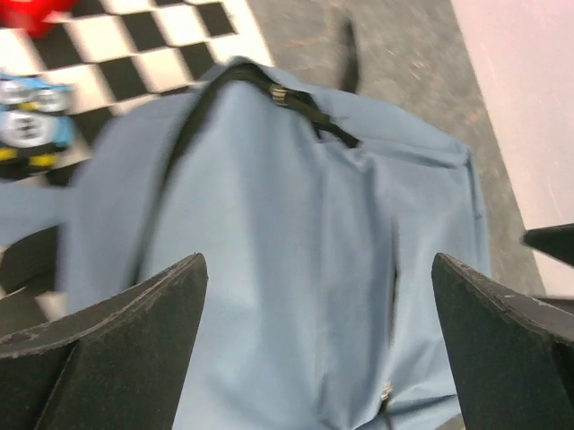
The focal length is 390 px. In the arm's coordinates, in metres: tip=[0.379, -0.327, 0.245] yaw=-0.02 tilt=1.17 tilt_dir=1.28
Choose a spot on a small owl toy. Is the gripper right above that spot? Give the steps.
Small owl toy: pixel (23, 121)
Where the gripper would land: (233, 277)
Offset right in the picture ≈ -0.124 m
Offset up in the picture ≈ 0.113 m
Picture right, in the arm's axes = (cos(yaw), sin(yaw)) = (cos(-0.02), sin(-0.02)) = (1.000, -0.020)
Picture up, in the arm's axes = (-sin(yaw), cos(yaw)) = (0.020, 1.000)
Move = offset right × picture right + offset up × picture up = -0.124 × (1.000, -0.020) + 0.113 × (0.020, 1.000) = (-0.122, 0.115) m
New position = tip + move = (0.379, -0.327) + (-0.122, 0.115) = (0.257, -0.212) m
Length of the move = √((-0.122)² + 0.115²) = 0.168 m
Lined up (within 0.02 m)? 0.168 ≥ 0.02, so no
